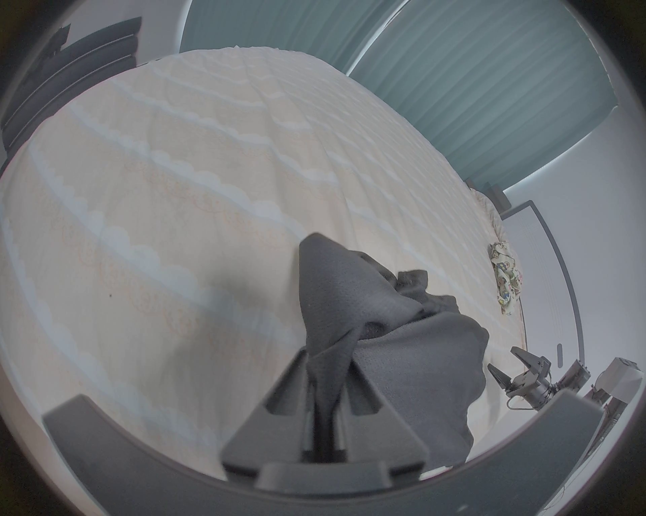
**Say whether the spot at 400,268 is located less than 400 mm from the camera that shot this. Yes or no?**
yes

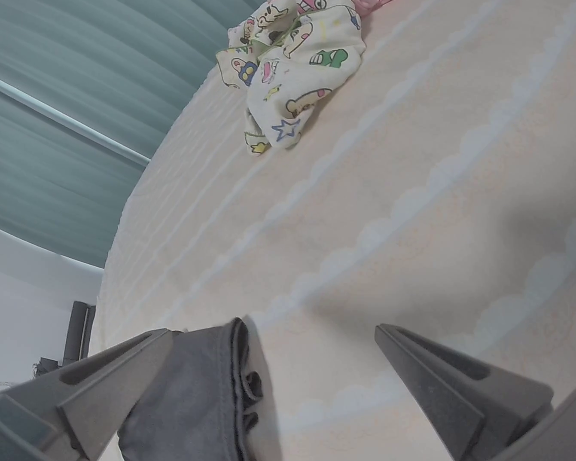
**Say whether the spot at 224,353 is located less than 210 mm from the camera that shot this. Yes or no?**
yes

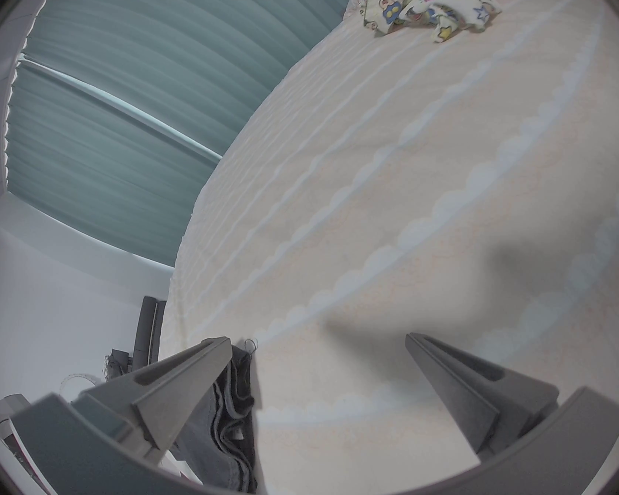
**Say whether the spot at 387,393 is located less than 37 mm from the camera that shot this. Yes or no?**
no

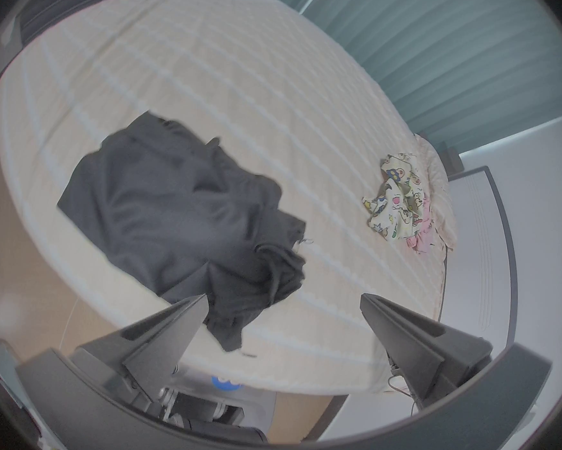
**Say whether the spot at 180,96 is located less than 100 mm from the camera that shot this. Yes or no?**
no

